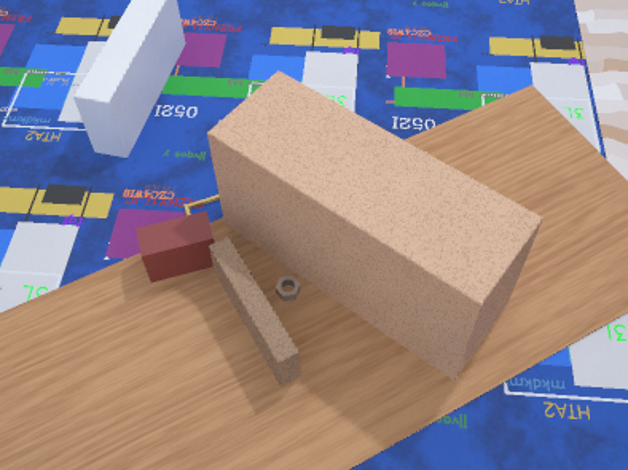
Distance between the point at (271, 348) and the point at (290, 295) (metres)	0.066 meters
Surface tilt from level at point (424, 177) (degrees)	0°
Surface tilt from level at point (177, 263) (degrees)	90°
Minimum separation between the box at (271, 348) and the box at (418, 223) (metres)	0.023 meters
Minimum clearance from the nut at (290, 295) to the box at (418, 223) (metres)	0.007 meters
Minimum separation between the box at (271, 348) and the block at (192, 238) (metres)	0.005 meters
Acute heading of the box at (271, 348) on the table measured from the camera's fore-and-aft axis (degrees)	29°
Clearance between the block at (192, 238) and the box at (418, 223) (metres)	0.015 meters
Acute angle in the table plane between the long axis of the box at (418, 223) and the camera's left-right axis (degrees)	38°
